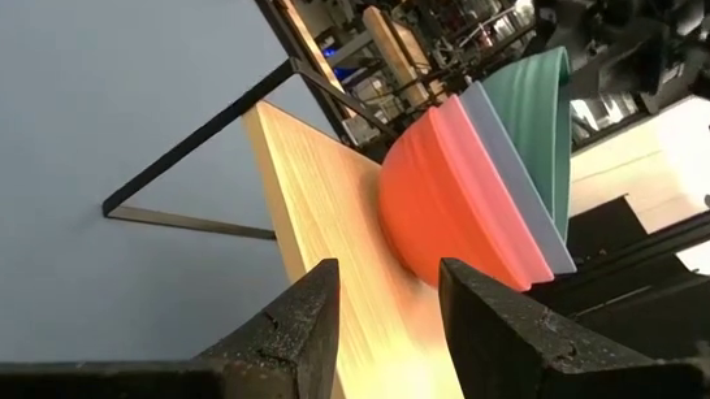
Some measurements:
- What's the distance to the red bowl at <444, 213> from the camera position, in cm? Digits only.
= 27.5
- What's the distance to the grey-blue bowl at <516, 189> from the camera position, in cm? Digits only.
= 24.9
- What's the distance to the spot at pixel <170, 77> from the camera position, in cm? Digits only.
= 45.1
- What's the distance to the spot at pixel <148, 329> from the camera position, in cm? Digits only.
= 29.8
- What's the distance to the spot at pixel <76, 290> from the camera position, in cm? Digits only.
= 26.8
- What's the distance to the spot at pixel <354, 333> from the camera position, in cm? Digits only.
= 22.8
